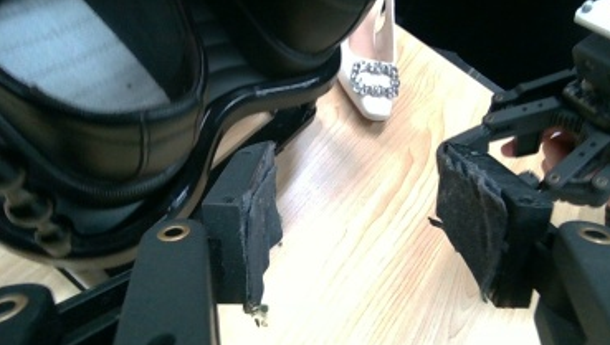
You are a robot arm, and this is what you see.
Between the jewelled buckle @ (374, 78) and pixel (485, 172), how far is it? 33.8 cm
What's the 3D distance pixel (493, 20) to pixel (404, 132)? 97.5 cm
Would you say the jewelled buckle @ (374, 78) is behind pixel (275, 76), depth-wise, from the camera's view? yes
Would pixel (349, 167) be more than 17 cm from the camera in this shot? yes
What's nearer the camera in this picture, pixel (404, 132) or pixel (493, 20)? pixel (404, 132)
